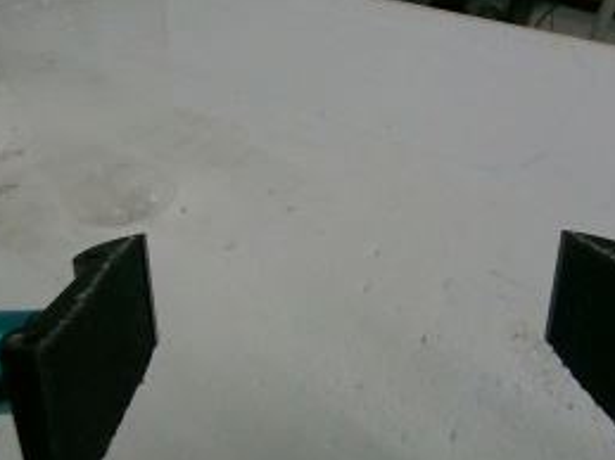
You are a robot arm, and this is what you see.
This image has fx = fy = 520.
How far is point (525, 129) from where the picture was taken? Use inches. Maybe 10.7 inches.
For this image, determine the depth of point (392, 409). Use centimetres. The depth is 14.7 centimetres.
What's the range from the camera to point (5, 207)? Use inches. It's 8.5 inches away.
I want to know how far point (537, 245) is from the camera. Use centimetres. Estimated at 20.2 centimetres.
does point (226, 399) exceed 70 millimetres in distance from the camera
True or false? True.
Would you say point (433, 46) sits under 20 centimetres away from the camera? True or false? False.
